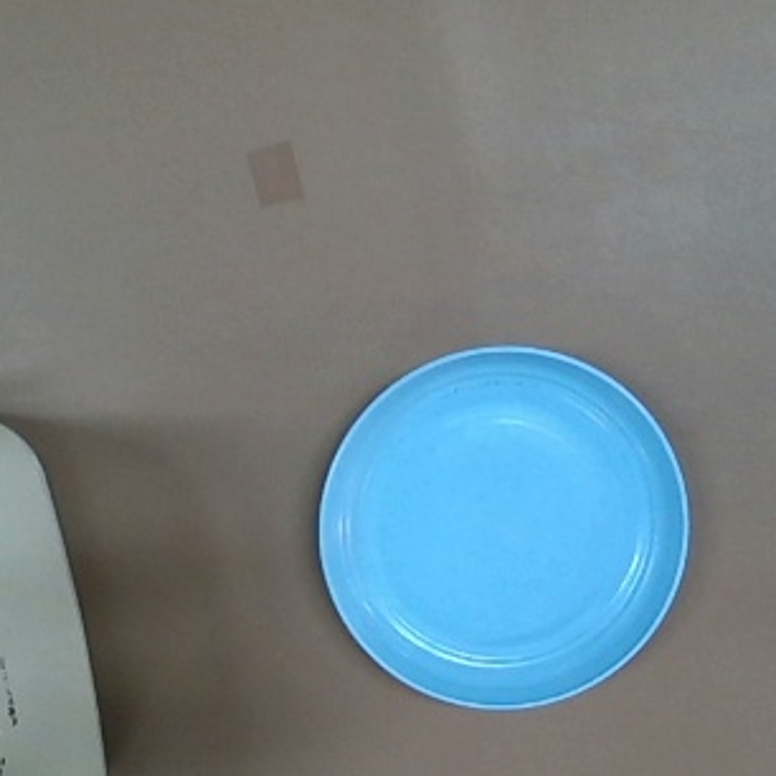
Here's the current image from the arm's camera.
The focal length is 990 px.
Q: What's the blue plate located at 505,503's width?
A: 20.0 centimeters
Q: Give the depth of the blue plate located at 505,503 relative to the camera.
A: 54.4 centimeters
